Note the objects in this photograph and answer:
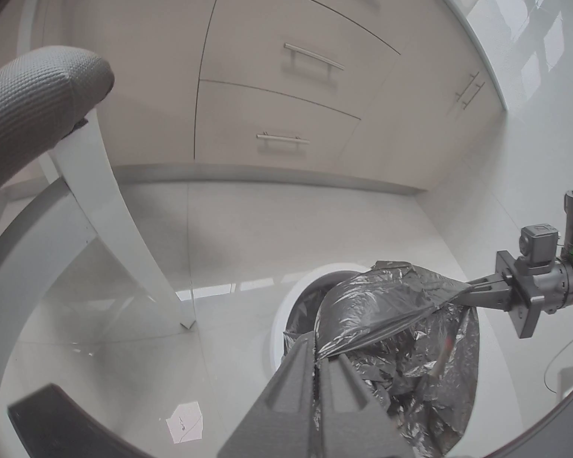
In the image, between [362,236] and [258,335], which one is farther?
[362,236]

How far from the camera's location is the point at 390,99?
46.6 centimetres

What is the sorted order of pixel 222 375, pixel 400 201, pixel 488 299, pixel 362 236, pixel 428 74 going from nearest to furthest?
pixel 488 299
pixel 222 375
pixel 428 74
pixel 362 236
pixel 400 201

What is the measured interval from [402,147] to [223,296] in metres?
0.806

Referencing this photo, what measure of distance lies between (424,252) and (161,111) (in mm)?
1110

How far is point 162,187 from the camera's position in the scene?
56.4cm

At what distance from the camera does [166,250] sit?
453 millimetres

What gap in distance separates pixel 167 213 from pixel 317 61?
1.806 feet

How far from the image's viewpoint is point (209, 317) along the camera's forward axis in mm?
394

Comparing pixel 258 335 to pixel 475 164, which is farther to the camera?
pixel 475 164

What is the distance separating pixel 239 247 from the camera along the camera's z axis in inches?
20.64

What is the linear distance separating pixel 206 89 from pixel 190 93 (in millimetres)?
36

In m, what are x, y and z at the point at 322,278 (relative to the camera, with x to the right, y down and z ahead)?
(0.049, 0.068, 0.255)

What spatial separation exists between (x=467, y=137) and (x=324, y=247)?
36.09 inches

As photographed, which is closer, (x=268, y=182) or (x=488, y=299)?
(x=488, y=299)

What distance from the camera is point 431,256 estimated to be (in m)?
0.790

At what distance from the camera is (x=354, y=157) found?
647 millimetres

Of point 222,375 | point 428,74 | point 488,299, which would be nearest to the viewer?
point 488,299

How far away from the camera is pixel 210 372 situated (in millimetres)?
323

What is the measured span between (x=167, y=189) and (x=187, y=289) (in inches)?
13.14

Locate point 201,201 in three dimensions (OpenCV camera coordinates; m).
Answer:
(-0.264, -0.087, 0.580)

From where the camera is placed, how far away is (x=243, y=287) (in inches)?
18.12

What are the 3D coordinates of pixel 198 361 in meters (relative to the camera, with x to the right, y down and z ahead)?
(-0.188, 0.264, 0.329)
